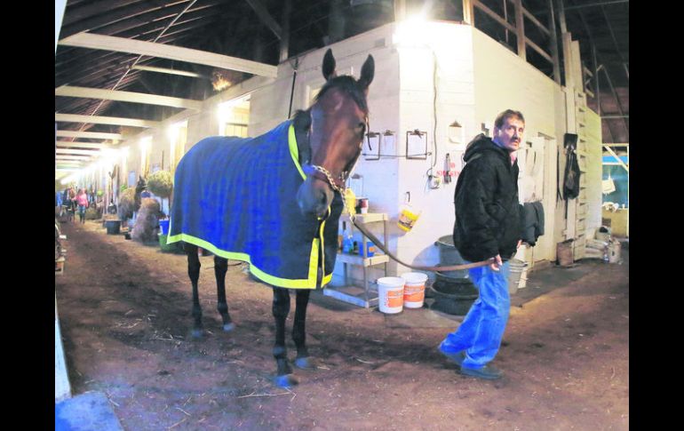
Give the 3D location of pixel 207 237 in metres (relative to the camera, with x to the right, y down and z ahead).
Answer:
(-0.78, 0.13, 2.12)

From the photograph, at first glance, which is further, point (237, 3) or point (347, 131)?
point (237, 3)

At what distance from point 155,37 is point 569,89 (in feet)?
8.53

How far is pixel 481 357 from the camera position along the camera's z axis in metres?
2.11

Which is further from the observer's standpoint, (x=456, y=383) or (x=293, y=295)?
(x=293, y=295)

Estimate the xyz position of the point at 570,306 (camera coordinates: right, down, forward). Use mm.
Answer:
(1834, 726, 2926)

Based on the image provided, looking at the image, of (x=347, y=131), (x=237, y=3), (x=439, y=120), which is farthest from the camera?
(x=439, y=120)

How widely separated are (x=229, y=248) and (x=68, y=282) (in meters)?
1.37

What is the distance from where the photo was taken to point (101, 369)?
2.05 m

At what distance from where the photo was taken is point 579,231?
2564 mm

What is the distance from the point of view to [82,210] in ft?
7.37

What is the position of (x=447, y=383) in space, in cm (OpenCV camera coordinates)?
(59, 93, 203)

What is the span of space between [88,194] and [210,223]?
836 millimetres

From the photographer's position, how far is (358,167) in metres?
2.12

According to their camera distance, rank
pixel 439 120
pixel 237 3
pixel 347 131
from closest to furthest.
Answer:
pixel 347 131 → pixel 237 3 → pixel 439 120

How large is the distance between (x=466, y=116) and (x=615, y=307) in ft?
6.23

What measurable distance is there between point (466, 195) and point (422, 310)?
105 cm

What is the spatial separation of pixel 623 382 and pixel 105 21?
3341 millimetres

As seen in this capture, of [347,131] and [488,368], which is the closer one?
[347,131]

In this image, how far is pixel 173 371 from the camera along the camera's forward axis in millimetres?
2043

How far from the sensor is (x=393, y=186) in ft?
7.18

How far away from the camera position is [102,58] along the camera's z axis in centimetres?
206

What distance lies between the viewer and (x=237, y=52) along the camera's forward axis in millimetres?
2119
